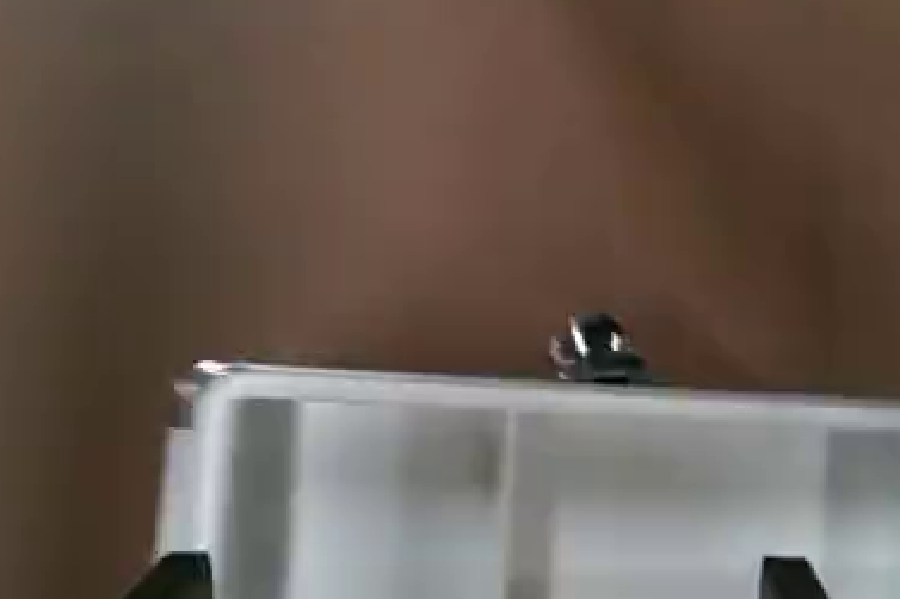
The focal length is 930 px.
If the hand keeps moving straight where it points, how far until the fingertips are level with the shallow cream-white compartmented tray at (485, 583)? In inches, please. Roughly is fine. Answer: 6 inches
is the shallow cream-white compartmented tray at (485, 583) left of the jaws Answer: Yes
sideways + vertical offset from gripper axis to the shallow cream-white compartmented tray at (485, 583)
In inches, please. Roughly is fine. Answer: 1 inch left and 3 inches down
